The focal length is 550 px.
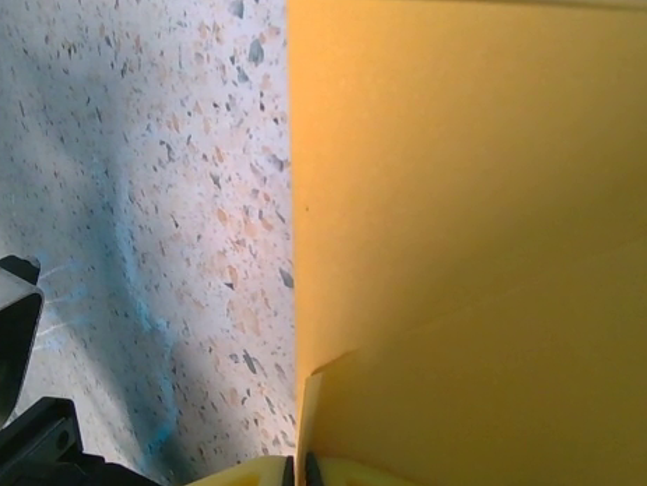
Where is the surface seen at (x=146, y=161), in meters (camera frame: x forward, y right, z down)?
(0.120, -0.039, -0.018)

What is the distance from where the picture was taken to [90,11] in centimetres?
12.1

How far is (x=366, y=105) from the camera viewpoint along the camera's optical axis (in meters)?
0.066

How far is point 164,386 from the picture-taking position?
0.152 meters

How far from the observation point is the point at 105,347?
187 mm

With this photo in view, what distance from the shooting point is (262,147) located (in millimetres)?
86

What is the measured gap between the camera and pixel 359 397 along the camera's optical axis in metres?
0.080

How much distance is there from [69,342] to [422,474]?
0.663 feet

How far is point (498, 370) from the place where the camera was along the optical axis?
62mm

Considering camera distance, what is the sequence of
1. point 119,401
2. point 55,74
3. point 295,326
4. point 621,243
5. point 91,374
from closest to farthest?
point 621,243 < point 295,326 < point 55,74 < point 119,401 < point 91,374

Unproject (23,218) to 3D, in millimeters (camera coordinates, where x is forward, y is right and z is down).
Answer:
(233, -132, -11)

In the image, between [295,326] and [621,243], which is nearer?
[621,243]

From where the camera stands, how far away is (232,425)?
0.403 feet

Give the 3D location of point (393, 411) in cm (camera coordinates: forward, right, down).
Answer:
(7.6, 1.0, 2.4)

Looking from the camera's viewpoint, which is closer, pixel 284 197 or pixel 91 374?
pixel 284 197

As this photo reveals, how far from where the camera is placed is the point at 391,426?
7.6cm

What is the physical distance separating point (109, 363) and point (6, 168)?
10.3cm

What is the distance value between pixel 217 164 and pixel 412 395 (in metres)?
0.052

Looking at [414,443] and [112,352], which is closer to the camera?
[414,443]

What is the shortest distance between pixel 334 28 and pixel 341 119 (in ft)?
0.034

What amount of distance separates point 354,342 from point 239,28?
4.9 centimetres

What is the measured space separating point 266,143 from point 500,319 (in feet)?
0.145

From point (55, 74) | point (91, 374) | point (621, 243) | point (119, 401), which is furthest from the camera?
point (91, 374)
